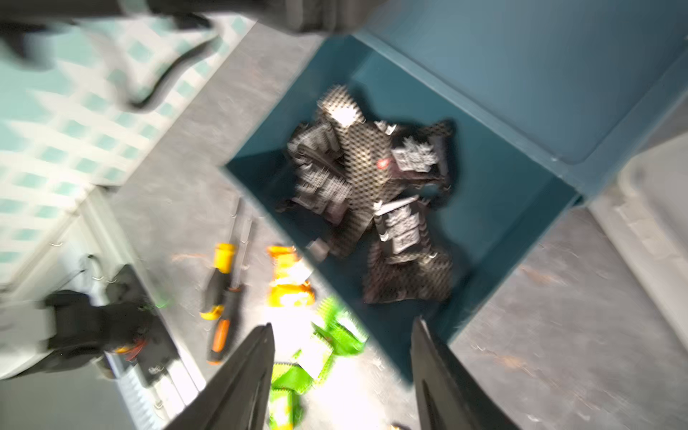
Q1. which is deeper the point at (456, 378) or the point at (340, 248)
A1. point at (340, 248)

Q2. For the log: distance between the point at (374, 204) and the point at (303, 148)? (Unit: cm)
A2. 8

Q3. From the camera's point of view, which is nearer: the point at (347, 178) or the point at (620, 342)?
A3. point at (347, 178)

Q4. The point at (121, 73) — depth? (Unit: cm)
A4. 45

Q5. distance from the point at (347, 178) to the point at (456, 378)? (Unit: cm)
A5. 15

